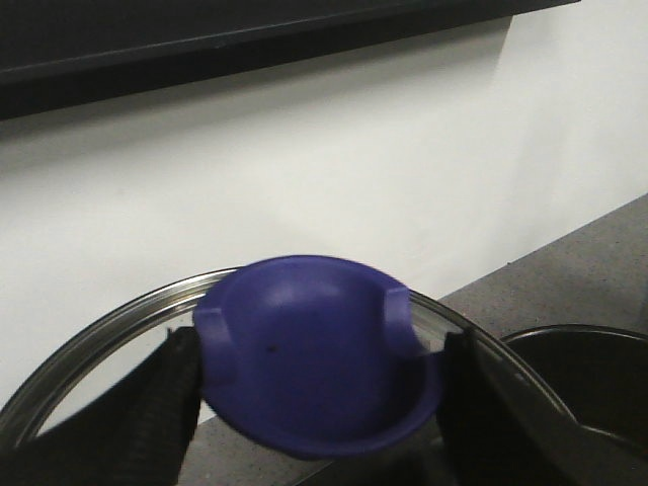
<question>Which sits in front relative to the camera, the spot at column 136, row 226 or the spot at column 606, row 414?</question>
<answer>The spot at column 136, row 226 is closest.</answer>
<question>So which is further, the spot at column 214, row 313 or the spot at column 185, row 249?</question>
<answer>The spot at column 185, row 249 is more distant.</answer>
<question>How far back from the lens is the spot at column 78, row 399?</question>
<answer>I'd say 0.361 meters.</answer>
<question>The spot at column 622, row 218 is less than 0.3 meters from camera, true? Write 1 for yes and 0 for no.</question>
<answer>0</answer>
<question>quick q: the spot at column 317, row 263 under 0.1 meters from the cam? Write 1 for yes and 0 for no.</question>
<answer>0</answer>
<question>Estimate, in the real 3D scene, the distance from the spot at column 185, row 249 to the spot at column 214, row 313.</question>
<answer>Just about 0.262 meters.</answer>
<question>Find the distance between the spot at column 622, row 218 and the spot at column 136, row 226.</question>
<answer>Roughly 0.622 meters in a straight line.</answer>
